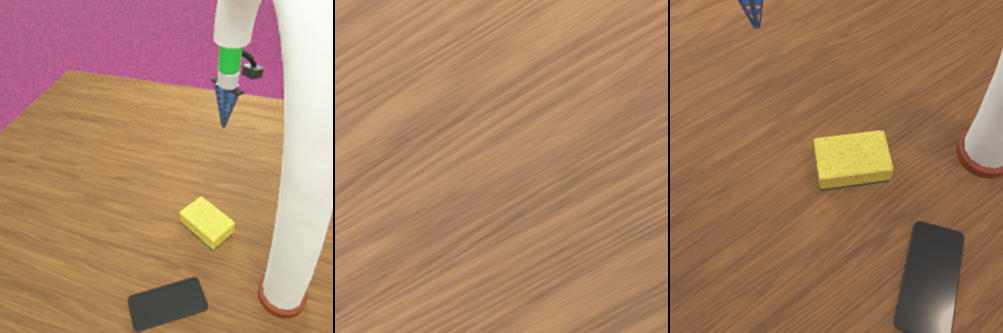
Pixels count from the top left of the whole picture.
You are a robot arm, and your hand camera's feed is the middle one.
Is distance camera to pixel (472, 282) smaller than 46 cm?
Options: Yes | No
Yes
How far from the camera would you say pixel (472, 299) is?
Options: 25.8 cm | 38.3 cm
25.8 cm
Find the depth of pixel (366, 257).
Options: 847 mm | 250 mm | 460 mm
250 mm
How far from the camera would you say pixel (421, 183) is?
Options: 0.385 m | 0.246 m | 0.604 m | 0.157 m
0.246 m
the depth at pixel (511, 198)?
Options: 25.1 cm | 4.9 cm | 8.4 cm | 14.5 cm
25.1 cm
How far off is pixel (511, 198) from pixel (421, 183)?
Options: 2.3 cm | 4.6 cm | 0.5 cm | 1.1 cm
4.6 cm
